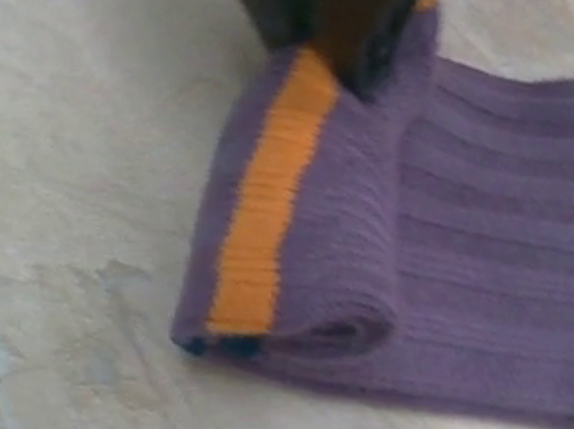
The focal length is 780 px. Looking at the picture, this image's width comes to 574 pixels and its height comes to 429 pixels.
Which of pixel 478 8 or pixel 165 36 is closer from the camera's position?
pixel 165 36

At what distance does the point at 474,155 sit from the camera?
18.8 cm

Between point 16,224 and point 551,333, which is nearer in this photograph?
point 16,224

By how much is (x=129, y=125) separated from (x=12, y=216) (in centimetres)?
3.2

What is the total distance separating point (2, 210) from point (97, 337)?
0.100ft

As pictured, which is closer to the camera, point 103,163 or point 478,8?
point 103,163

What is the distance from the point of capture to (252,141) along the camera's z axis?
13.8cm

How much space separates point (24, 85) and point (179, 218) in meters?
0.042

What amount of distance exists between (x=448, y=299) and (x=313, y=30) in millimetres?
66

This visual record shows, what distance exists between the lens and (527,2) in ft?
0.764

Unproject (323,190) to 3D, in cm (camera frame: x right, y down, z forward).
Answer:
(0.6, -0.4, 13.5)

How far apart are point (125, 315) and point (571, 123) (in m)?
0.120

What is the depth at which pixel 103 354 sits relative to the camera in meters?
0.143

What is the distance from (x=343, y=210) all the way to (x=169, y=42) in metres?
0.068

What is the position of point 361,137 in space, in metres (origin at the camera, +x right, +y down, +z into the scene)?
(0.014, -0.014, 0.147)

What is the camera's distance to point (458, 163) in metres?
0.185

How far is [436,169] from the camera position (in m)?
0.182

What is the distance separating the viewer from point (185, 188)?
0.164 meters

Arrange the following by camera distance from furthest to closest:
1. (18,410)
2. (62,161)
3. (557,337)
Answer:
(557,337), (62,161), (18,410)

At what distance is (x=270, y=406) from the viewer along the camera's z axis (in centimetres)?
15.2

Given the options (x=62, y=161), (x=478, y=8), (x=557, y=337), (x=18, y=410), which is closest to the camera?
(x=18, y=410)

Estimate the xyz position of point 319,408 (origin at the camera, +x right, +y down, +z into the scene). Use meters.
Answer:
(0.007, 0.039, 0.155)

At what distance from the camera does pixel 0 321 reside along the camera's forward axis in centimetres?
13.8
